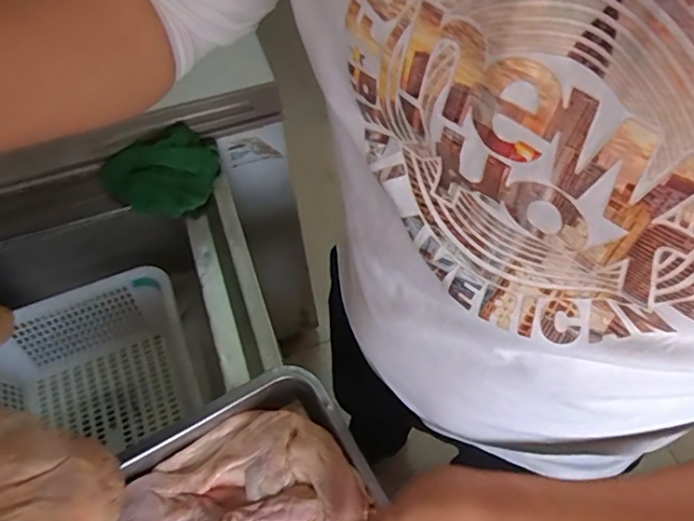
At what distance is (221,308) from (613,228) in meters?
0.515

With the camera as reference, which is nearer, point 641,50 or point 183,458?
point 641,50

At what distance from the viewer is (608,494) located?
301mm

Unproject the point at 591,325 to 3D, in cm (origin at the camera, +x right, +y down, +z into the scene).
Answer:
(11.2, 3.0, 24.3)

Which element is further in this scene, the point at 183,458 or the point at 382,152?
the point at 183,458

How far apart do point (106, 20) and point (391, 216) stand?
0.169 m

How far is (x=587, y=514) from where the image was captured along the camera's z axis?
29.0cm

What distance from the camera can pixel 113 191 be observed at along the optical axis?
27.81 inches

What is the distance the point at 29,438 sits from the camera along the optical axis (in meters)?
0.253

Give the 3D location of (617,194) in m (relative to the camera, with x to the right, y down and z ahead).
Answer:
(0.093, -0.023, 0.182)

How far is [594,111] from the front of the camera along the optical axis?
172 mm

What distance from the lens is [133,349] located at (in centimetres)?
81.3

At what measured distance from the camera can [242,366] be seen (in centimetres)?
59.2

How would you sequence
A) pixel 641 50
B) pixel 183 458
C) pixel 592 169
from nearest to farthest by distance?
pixel 641 50
pixel 592 169
pixel 183 458

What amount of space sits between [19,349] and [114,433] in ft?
0.614

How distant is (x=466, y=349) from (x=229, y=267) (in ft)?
1.407

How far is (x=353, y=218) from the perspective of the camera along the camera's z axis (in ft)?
1.079

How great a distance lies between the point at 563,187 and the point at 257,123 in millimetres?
655

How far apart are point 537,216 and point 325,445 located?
1.114ft

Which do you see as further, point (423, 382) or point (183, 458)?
point (183, 458)

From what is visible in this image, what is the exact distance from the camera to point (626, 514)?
0.925 ft

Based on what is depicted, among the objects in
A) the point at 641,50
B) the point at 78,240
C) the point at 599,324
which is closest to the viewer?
the point at 641,50

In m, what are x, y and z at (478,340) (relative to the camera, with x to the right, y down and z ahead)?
(0.070, 0.043, 0.283)
